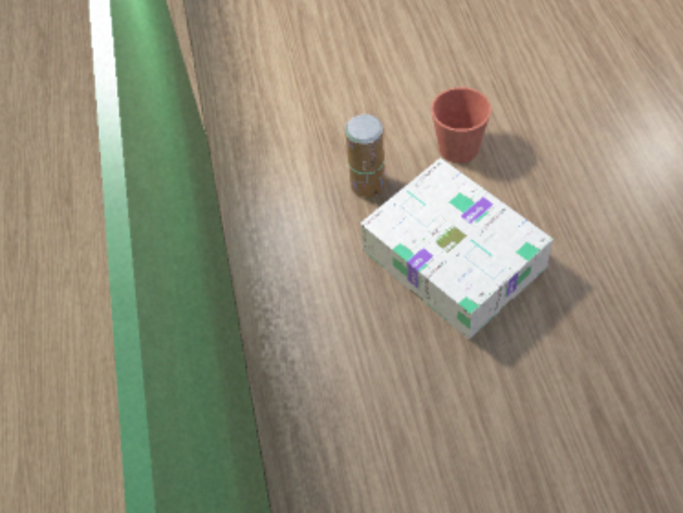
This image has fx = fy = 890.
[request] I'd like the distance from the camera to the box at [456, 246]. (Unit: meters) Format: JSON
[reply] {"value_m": 1.19}
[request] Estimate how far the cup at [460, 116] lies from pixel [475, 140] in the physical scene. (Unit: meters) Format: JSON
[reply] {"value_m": 0.07}
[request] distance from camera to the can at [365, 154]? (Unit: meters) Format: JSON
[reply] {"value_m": 1.24}
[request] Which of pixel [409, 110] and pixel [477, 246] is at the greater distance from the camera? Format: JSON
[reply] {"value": "pixel [409, 110]"}
